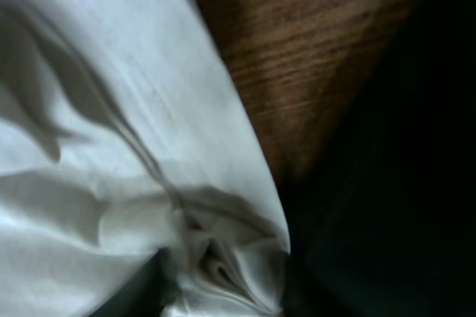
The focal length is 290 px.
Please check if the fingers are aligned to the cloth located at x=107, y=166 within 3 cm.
Nope.
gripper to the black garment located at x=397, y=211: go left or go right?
Right.
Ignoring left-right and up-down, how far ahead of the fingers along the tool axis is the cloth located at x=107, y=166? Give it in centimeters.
1.6 cm.
